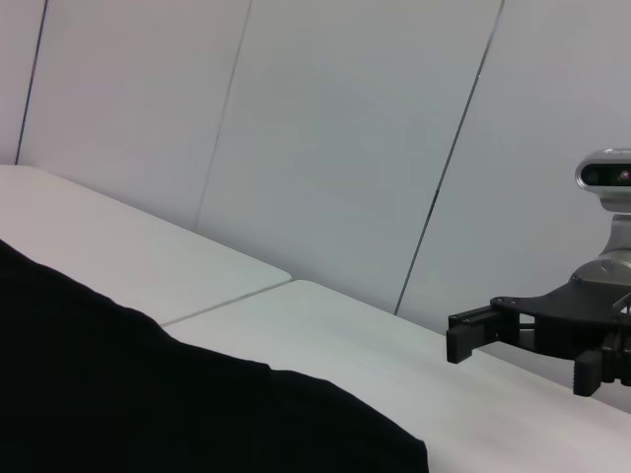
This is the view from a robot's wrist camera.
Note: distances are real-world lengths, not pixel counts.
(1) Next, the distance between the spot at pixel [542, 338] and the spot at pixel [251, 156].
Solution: About 0.648 m.
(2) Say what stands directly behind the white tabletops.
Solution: a pale panelled wall
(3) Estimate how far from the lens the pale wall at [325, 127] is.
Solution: About 0.911 m.
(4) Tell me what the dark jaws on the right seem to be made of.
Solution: They seem to be made of black plastic or dark-coated metal.
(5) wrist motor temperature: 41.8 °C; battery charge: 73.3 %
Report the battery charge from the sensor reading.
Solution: 73.3 %
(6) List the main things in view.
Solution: robot arm with gripper, white tabletops, pale panels, black shape in foreground
